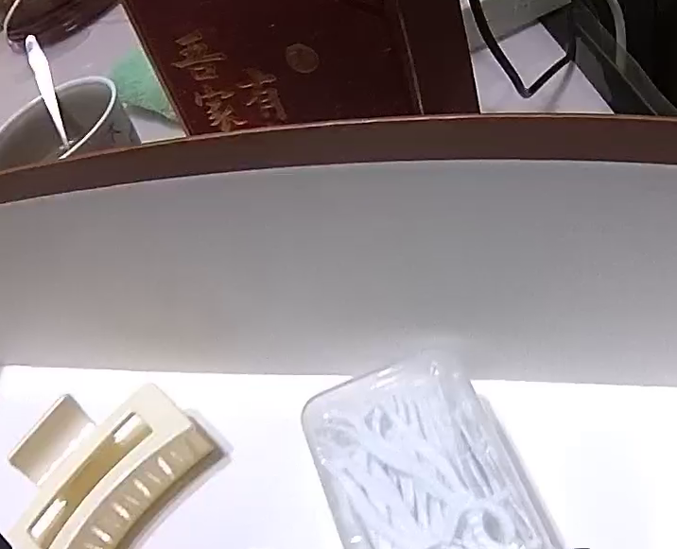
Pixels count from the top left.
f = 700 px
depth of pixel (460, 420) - 8 inches
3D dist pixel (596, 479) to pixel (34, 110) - 14 inches
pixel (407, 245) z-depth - 8 inches
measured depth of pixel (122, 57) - 21 inches
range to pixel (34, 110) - 15 inches
